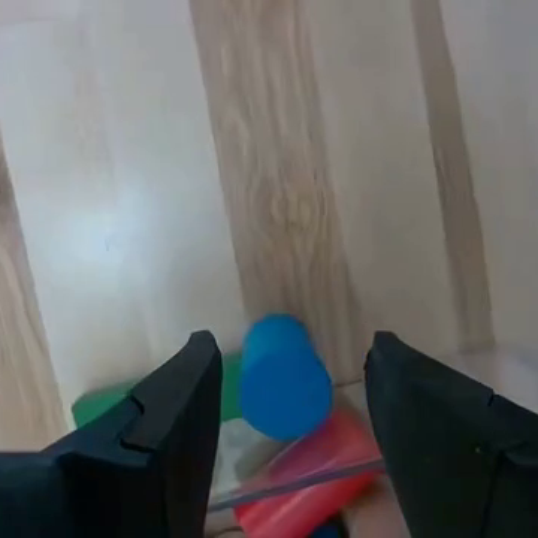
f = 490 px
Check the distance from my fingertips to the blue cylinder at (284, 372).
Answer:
That's about 4.3 cm.
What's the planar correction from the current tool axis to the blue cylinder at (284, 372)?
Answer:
It's 0.2 cm right and 2.5 cm down.
